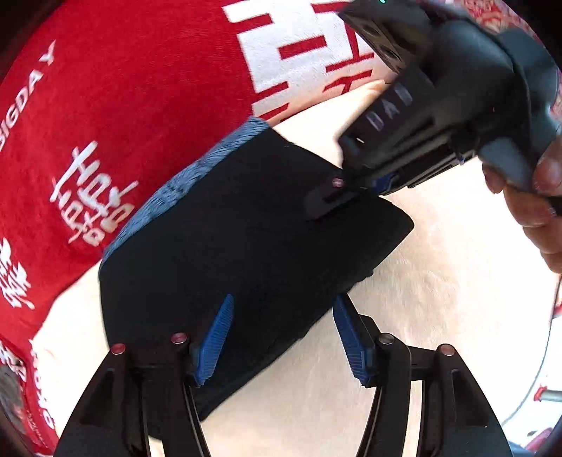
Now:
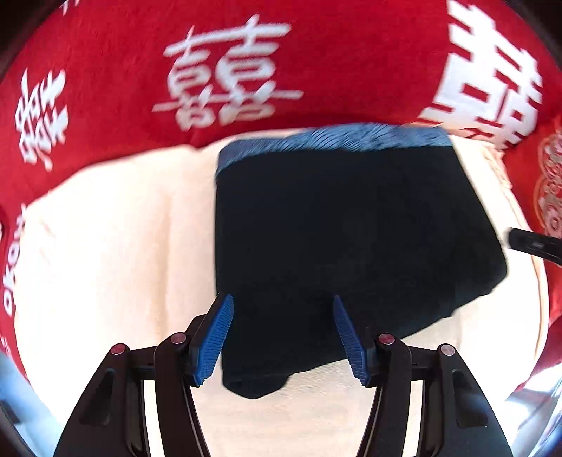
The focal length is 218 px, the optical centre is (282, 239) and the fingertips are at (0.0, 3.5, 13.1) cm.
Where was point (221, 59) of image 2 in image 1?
[78, 190]
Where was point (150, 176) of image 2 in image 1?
[93, 289]
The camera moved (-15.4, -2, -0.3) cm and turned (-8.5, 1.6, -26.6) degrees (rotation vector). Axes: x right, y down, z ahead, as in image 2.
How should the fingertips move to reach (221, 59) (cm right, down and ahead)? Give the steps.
Match in image 1: (78, 190)
Lens distortion: too large to triangulate
Depth ≈ 16.7 cm
Right of the camera ≈ -6.6 cm
Down from the camera ≈ -19.2 cm
From the fingertips = (right, down, depth) - fingertips = (-6.6, -19.2, 16.7) - (0.0, 3.5, 13.1) = (-6.6, -22.7, 3.6) cm
Between the fingers? no
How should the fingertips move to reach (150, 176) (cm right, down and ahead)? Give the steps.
Match in image 1: (93, 289)
Lens distortion: too large to triangulate
Depth ≈ 26.1 cm
Right of the camera ≈ -18.9 cm
Down from the camera ≈ -9.0 cm
From the fingertips = (right, down, depth) - fingertips = (-18.9, -9.0, 26.1) - (0.0, 3.5, 13.1) = (-18.9, -12.5, 13.0) cm
Between the fingers? no
